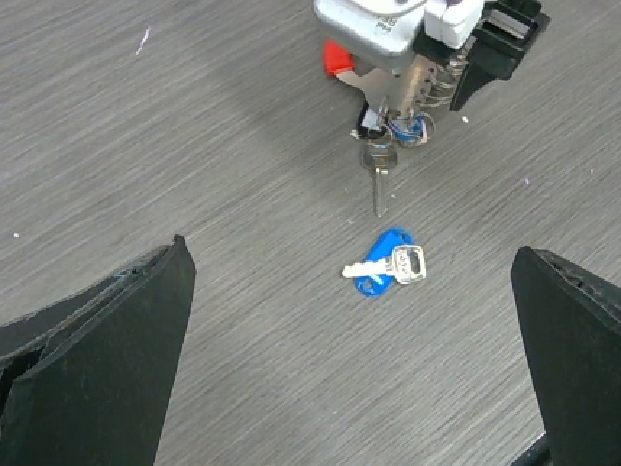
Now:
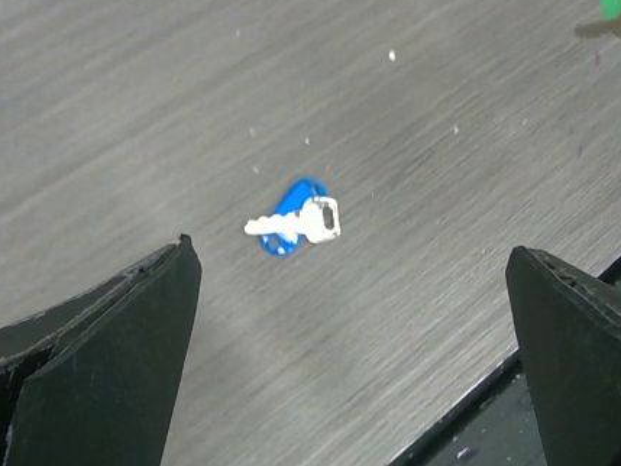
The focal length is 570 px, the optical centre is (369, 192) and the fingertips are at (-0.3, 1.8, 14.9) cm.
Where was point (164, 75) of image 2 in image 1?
[271, 146]
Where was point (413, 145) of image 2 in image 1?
[488, 196]
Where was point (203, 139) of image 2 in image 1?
[305, 197]
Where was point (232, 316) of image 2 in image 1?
[332, 350]
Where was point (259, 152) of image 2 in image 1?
[353, 207]
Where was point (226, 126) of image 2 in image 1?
[324, 186]
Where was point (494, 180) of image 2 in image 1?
[566, 225]
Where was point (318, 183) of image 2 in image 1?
[404, 232]
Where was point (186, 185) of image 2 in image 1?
[291, 237]
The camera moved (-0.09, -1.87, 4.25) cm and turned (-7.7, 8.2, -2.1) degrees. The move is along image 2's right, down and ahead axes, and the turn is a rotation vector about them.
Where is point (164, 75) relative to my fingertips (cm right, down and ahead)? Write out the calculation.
Same point in image 1: (271, 146)
Lens distortion: small, but there's too little parallax to triangulate reliably
Depth by eye ≈ 32.3 cm
Right of the camera = (x - centre x) · depth / focal length = (164 - 369) · 32.3 / 570 = -11.6 cm
Down from the camera = (y - centre y) · depth / focal length = (75 - 192) · 32.3 / 570 = -6.6 cm
Offset = (right, down, depth) - fingertips = (-11.6, -6.6, 32.3) - (-0.3, 1.8, 14.9) = (-11.3, -8.4, 17.4) cm
Between the fingers? no
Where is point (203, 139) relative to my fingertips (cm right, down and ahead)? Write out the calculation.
Same point in image 1: (305, 197)
Lens distortion: small
Corrected for the turn = (305, 197) rotated by (7.7, -8.2, 2.1) degrees = (221, 115)
Parallax in y = 115 - 139 = -24 px
Pixels from centre = 115 - 192 = -77 px
Depth = (focal length · move down - pixels from centre · move ahead) / parallax = (570 · (-1.87) - (-77) · 4.25) / (-24) = (-1065.9 - (-327.25)) / (-24) = -738.65 / (-24) = 30.8 cm
Right of the camera = (x - centre x) · depth / focal length = (203 - 369) · 30.8 / 570 = -9.0 cm
Down from the camera = (y - centre y) · depth / focal length = (139 - 192) · 30.8 / 570 = -2.9 cm
Offset = (right, down, depth) - fingertips = (-9.0, -2.9, 30.8) - (-0.3, 1.8, 14.9) = (-8.7, -4.7, 15.9) cm
Between the fingers? no
